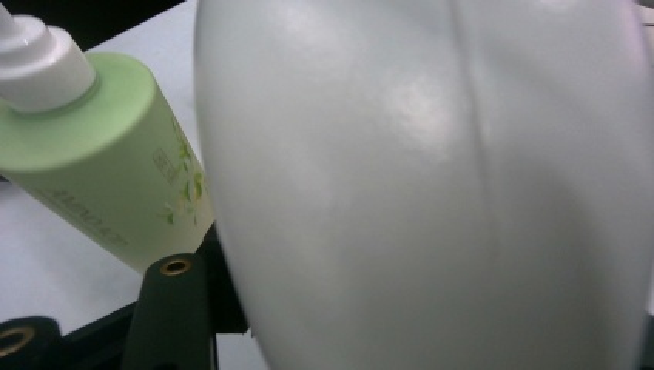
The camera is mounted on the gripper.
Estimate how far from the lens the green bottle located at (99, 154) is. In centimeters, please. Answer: Roughly 14.2 cm.
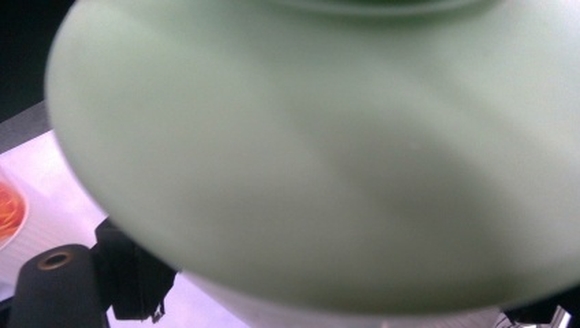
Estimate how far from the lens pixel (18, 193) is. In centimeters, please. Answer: Roughly 20.9 cm.
